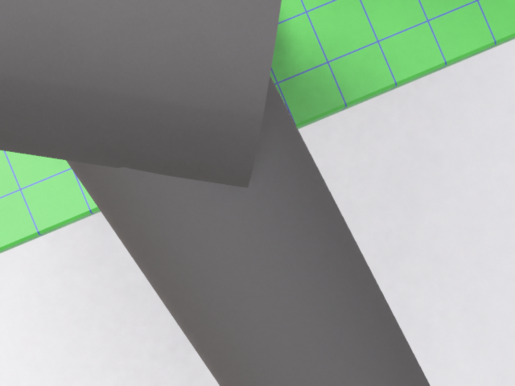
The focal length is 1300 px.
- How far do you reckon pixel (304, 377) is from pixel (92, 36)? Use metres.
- The real-world distance between pixel (304, 377) and pixel (92, 36) is approximately 0.181m.
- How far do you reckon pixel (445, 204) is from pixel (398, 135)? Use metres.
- The real-world distance between pixel (445, 204) and pixel (398, 135) is approximately 0.114m.
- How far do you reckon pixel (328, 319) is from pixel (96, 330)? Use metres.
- The real-world distance between pixel (328, 319) and pixel (96, 330) is approximately 1.271m.
